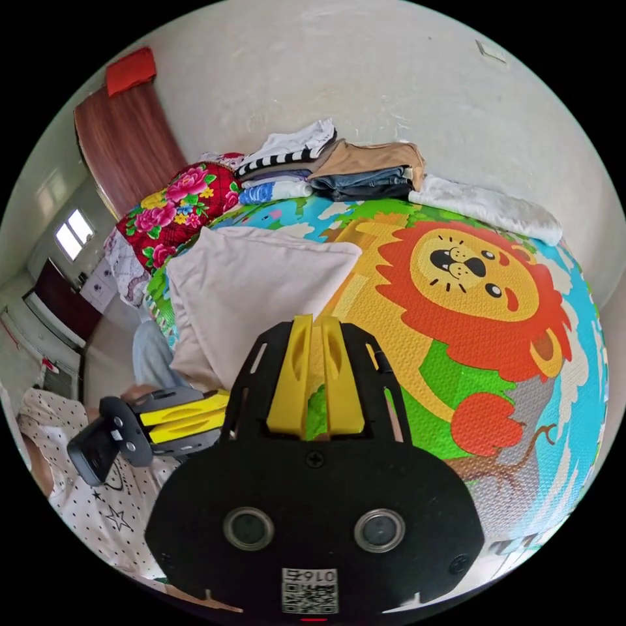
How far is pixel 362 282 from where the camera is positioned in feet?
1.065

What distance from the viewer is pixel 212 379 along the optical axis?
26.5 cm

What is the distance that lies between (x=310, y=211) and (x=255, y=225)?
221mm

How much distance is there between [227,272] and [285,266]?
0.168 metres

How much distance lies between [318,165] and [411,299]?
683mm

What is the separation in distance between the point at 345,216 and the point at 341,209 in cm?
6.8

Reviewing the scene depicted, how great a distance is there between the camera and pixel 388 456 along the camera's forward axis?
0.045 m

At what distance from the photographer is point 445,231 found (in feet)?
1.174

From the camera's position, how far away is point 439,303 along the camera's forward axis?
255 mm

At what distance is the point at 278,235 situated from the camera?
475 mm

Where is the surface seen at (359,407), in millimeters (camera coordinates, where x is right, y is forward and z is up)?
(17, 65, -34)

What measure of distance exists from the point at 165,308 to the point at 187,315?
0.743ft

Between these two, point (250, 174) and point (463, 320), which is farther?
point (250, 174)

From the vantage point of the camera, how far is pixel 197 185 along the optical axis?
0.781m

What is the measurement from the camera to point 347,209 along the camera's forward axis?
0.529 metres

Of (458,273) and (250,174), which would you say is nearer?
(458,273)

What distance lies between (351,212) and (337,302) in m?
0.365

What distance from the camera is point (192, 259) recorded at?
1.750 feet

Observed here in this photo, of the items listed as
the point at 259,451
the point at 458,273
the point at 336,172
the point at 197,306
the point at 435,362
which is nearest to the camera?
the point at 259,451

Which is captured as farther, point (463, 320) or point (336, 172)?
point (336, 172)

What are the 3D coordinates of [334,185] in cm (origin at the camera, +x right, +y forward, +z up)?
(6.6, 52.9, 45.4)

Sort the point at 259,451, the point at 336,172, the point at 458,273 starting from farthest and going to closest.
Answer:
1. the point at 336,172
2. the point at 458,273
3. the point at 259,451

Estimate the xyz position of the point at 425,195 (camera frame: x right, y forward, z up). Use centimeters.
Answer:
(34.5, 43.8, 38.8)
